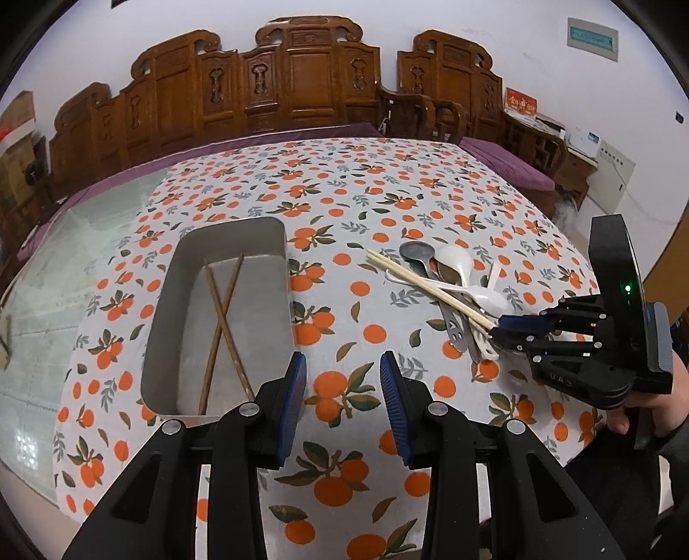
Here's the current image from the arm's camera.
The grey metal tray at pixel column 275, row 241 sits 0.293 m from the camera.
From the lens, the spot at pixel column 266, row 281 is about 0.281 m away.
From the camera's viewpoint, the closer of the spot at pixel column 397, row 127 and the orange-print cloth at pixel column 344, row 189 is the orange-print cloth at pixel column 344, row 189.
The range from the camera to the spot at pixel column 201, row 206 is 0.395 m.
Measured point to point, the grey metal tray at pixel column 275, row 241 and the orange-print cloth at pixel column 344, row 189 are 0.195 m apart.
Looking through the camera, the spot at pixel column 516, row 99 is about 1.072 m away.
